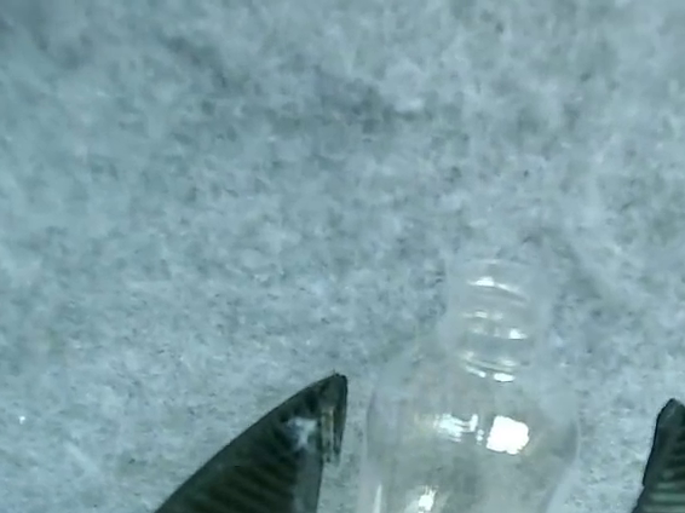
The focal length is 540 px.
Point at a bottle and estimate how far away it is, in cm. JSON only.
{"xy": [472, 444], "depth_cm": 12.3}
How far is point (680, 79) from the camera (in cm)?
9.6
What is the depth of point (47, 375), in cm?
13.3
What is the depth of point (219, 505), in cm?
8.6
